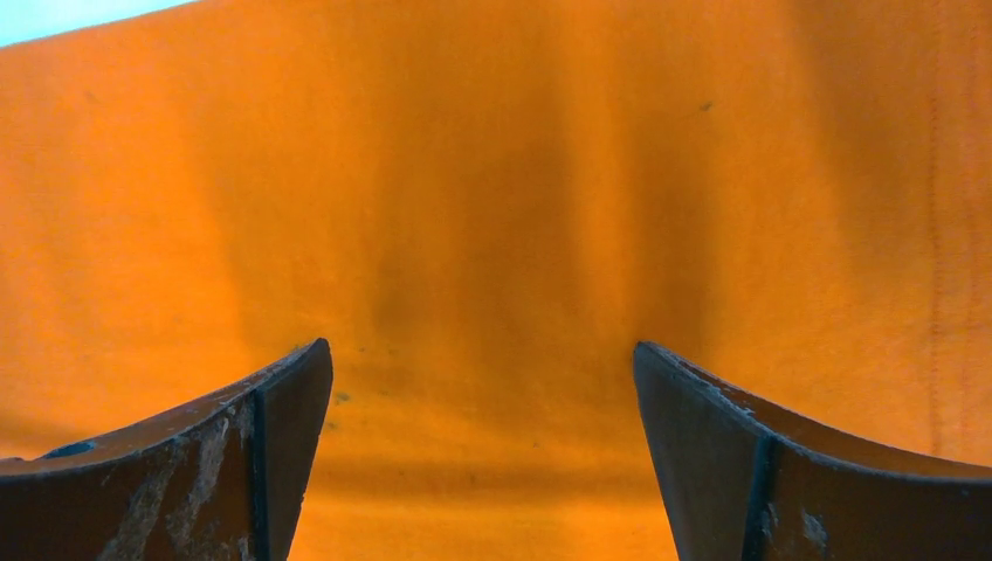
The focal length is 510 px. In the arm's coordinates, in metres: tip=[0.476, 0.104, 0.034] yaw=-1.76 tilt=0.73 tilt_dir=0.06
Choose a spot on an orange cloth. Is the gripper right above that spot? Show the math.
Orange cloth: at (483, 187)
Spot straight below the gripper: (490, 343)
Offset right in the image ≈ -0.002 m
Offset up in the image ≈ 0.047 m
Image right, in the arm's axes = (cos(yaw), sin(yaw)) = (cos(-1.76), sin(-1.76)) = (-0.188, -0.982)
Image up, in the arm's axes = (-sin(yaw), cos(yaw)) = (0.982, -0.188)
Move = offset right × image right + offset up × image up = -0.002 × (-0.188, -0.982) + 0.047 × (0.982, -0.188) = (0.047, -0.007) m
New position = tip + move = (0.476, 0.104) + (0.047, -0.007) = (0.523, 0.097) m
Distance to move = √(0.047² + (-0.007)²) = 0.048 m
Lined up (within 0.02 m)? 0.048 ≥ 0.02, so no
